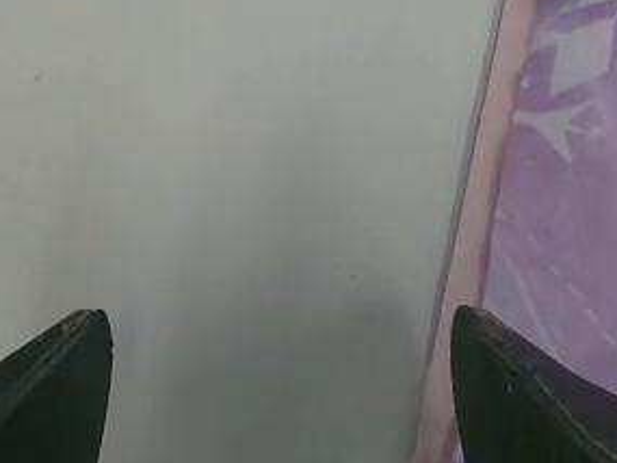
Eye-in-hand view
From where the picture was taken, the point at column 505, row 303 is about 17.1 cm away.
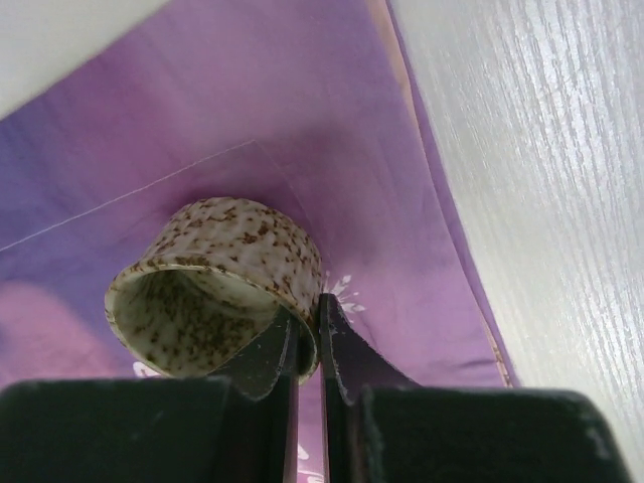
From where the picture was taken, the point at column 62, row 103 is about 14.0 cm away.
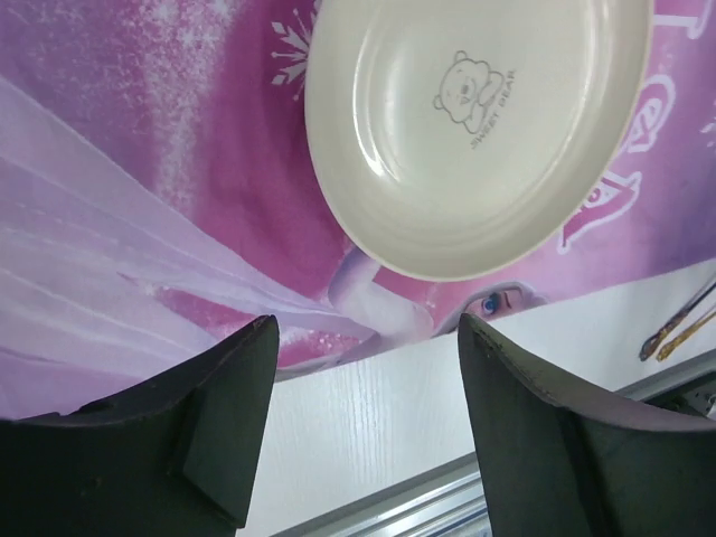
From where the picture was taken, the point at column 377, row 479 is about 35.0 cm away.
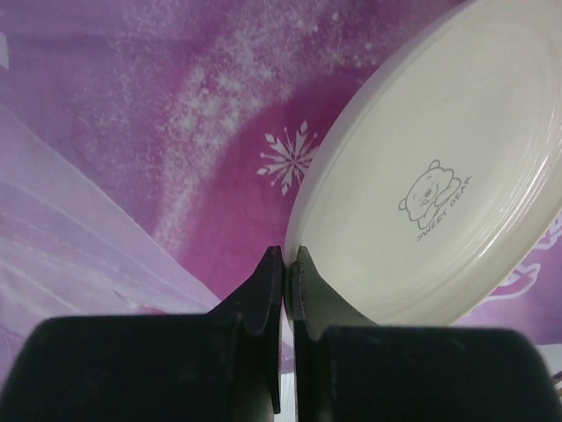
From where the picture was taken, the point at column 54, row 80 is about 15.3 cm away.
